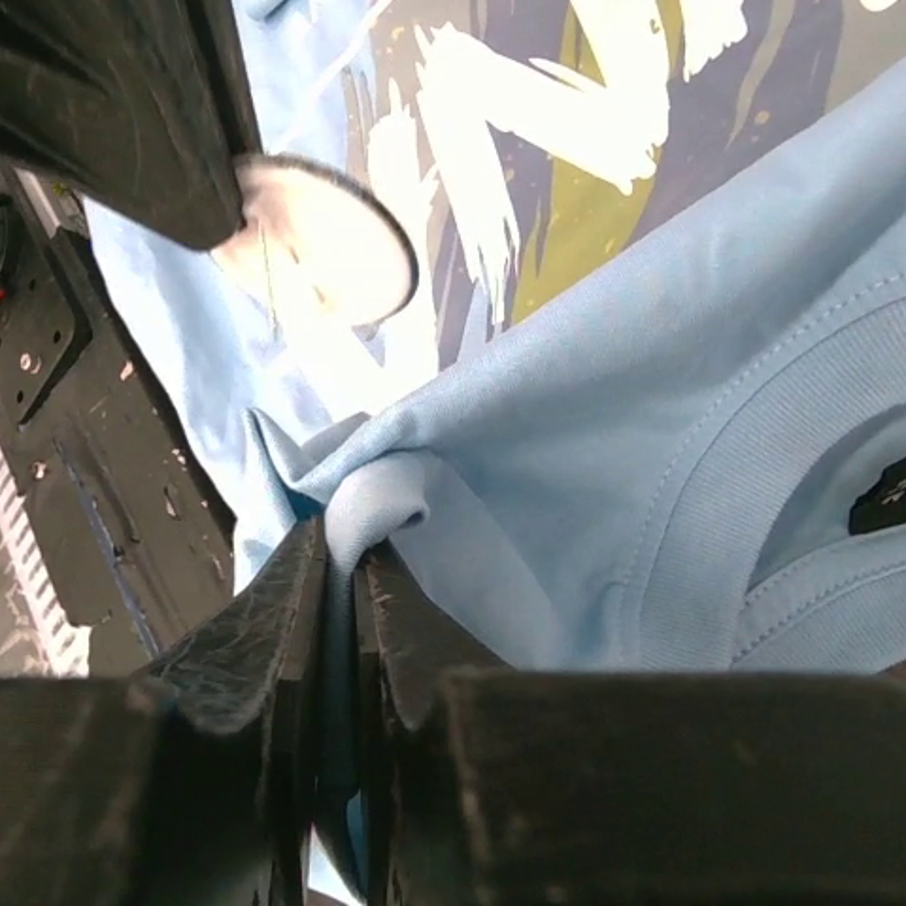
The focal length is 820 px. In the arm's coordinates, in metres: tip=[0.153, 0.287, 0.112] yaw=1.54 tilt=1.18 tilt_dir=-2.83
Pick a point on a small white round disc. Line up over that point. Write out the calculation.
Small white round disc: at (318, 253)
Going straight down, the gripper lands at: (568, 567)
Gap right in the image ≈ 0.006 m, after correcting for the viewing angle (in raw pixels, the point is left of the landing spot)
Gap up in the image ≈ 0.050 m
Image right, in the arm's axes = (cos(yaw), sin(yaw)) = (cos(1.54), sin(1.54)) = (0.031, 1.000)
Image up, in the arm's axes = (-sin(yaw), cos(yaw)) = (-1.000, 0.031)
Move = gap right × image right + gap up × image up = 0.006 × (0.031, 1.000) + 0.050 × (-1.000, 0.031) = (-0.050, 0.008) m
New position = tip + move = (0.153, 0.287) + (-0.050, 0.008) = (0.103, 0.295) m
Length of the move = √((-0.050)² + 0.008²) = 0.051 m
Lined up to begin with (within 0.02 m)? 0.051 ≥ 0.02, so no
